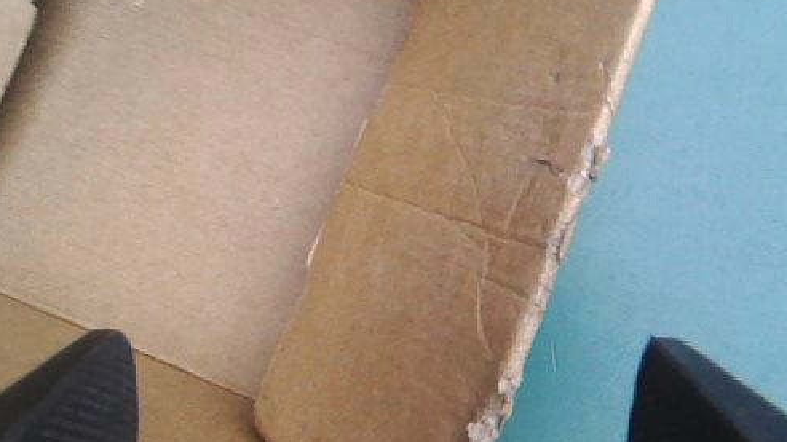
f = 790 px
### Give the along-axis distance from the fingertip plane to the brown box near column 294, row 150. Report lengths in mm. No need to be exact. Number only.
183

### Left or right of the claw is the brown box near column 294, row 150?
left

